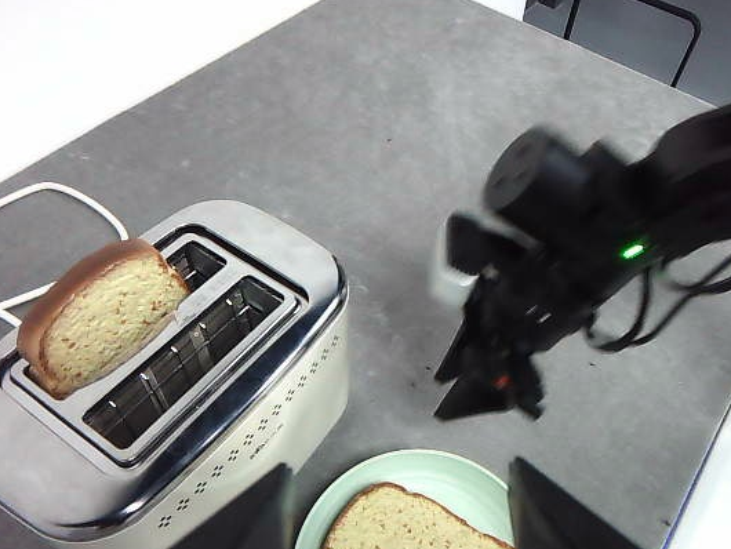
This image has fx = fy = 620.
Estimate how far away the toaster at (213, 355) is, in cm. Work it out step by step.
True size ≈ 24.4 cm
Endpoints: (6, 509), (337, 265)
Size in the image = sqrt((337 - 6)^2 + (509 - 265)^2) = 411 px
Distance from the camera = focal length * true size / size in the image = 620 * 24.4 / 411 = 36.8 cm
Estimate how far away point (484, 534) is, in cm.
50.3
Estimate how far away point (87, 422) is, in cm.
36.9
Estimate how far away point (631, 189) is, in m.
0.351
